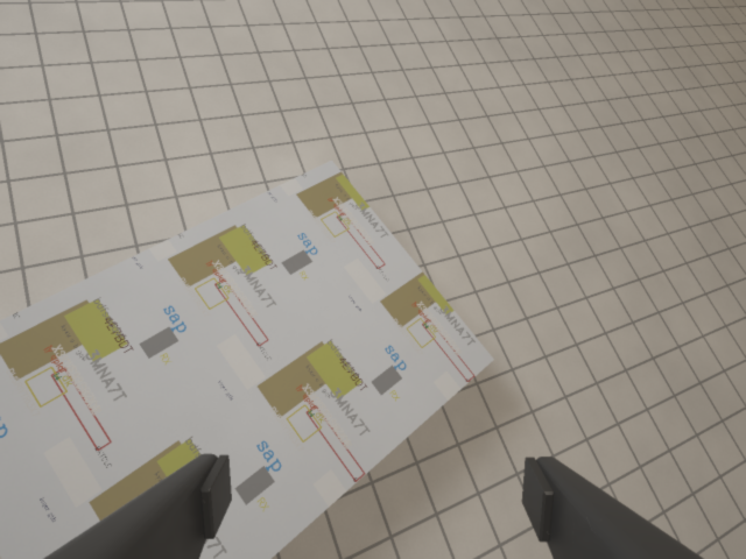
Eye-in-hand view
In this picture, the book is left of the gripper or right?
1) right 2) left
2
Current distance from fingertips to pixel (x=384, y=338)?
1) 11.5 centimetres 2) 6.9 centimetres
1
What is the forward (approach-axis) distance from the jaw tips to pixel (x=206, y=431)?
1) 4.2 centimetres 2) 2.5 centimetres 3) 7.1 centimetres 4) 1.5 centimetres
3
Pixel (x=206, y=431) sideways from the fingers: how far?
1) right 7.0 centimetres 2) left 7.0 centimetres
2
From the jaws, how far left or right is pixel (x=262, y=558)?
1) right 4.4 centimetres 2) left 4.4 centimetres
2
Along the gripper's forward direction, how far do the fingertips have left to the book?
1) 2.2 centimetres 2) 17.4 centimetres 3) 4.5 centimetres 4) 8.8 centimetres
4
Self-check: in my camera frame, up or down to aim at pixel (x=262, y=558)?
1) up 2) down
2
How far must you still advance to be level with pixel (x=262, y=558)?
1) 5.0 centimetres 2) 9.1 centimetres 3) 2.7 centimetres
1
